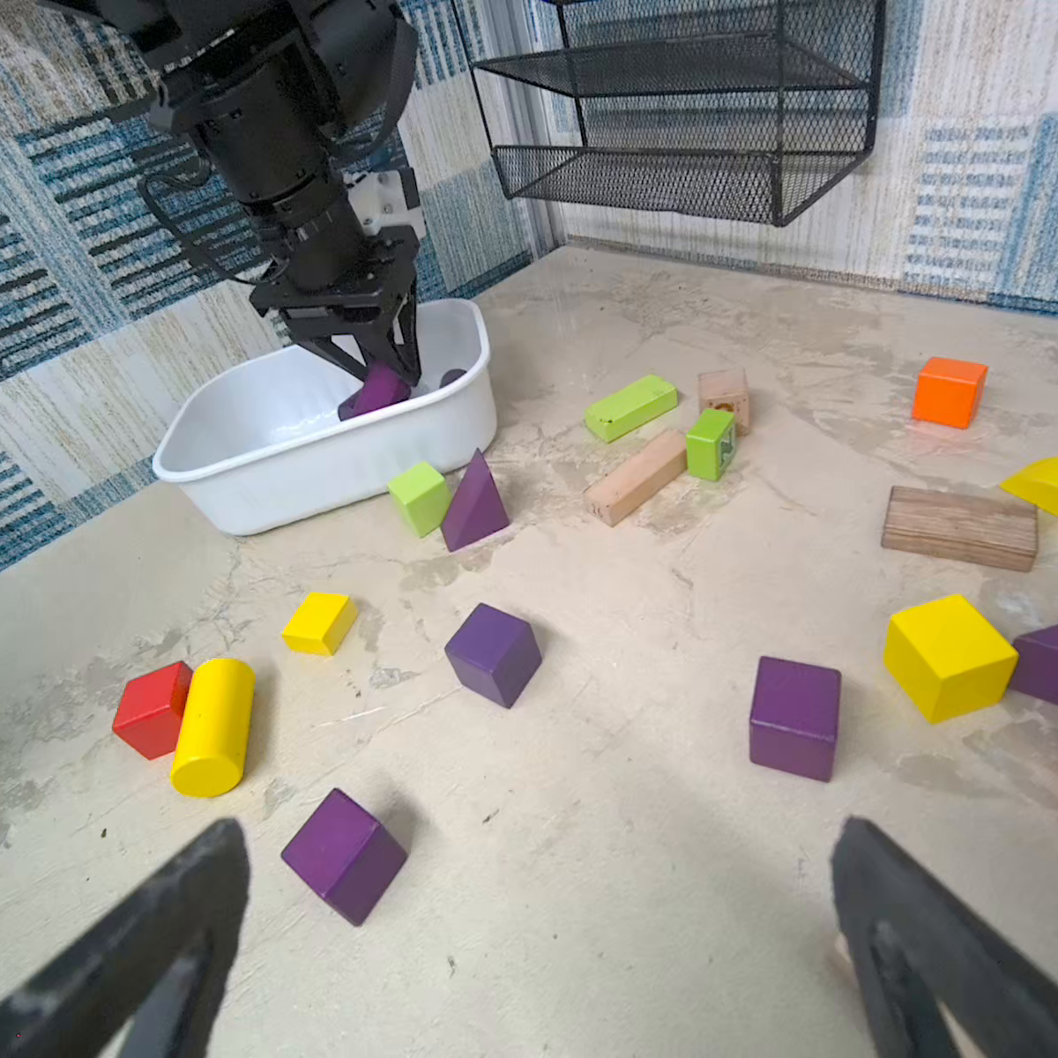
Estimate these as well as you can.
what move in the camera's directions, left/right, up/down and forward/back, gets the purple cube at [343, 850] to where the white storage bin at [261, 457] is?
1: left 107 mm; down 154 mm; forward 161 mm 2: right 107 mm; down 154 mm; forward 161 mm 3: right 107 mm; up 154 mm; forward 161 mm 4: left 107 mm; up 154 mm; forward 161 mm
4: left 107 mm; up 154 mm; forward 161 mm
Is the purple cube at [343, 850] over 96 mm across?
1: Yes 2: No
2: No
